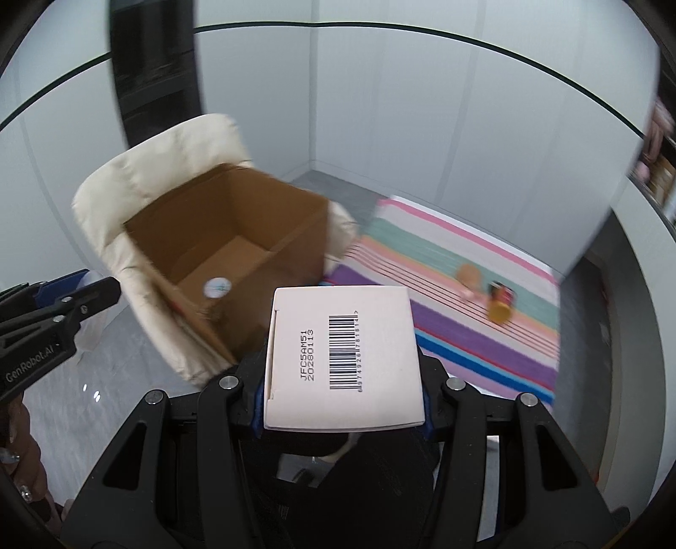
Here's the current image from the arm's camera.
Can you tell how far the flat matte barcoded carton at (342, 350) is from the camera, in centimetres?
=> 8.1 centimetres
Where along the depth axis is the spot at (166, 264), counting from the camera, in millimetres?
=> 499 millimetres
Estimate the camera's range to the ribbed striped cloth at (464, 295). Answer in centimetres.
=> 52.1 centimetres
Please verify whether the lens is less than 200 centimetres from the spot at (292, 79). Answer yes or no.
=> Yes
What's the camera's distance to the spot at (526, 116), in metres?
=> 0.791 metres
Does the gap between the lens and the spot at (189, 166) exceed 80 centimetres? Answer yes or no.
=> No
